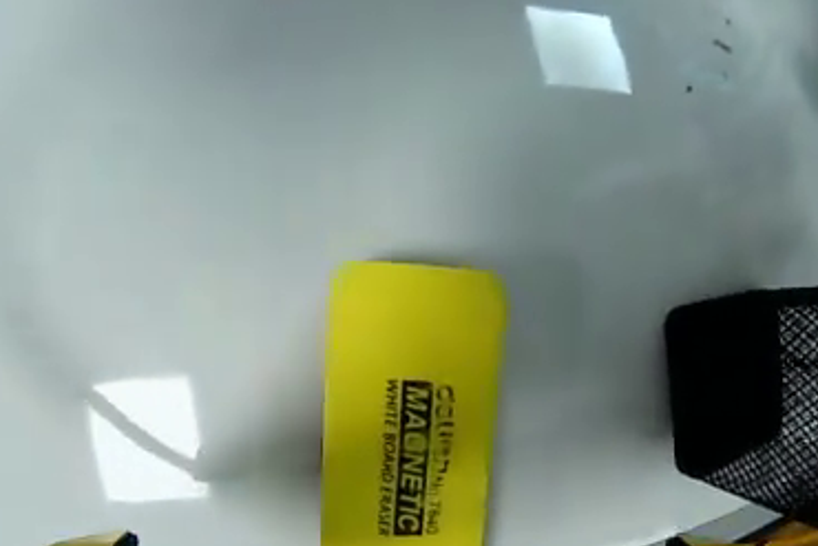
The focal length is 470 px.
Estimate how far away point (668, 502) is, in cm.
16.9
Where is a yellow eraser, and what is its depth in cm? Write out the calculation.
Position in the image: (414, 330)
Edges: (324, 438), (491, 451)
Size in pixels = √((491 - 324)² + (451 - 438)²) = 168 px
Actual size ≈ 4.7 cm
Depth = focal length × actual size / size in pixels = 470 × 4.7 / 168 = 13.1 cm
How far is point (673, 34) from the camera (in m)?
0.167
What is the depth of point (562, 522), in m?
0.162
